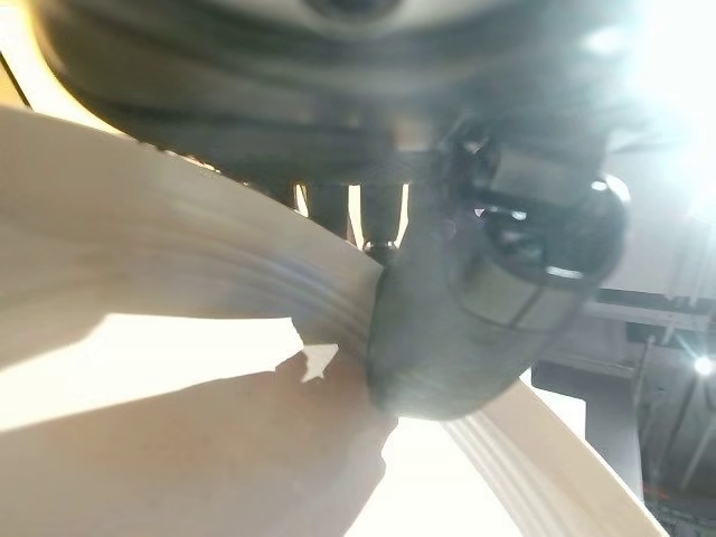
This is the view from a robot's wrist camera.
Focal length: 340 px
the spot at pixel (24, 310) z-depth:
7.5 cm
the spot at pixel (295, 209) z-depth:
9.0 cm
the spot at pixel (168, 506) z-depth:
7.0 cm
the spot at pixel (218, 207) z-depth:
8.1 cm
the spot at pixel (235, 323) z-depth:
10.5 cm
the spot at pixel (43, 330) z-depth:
7.4 cm
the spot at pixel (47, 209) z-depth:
6.8 cm
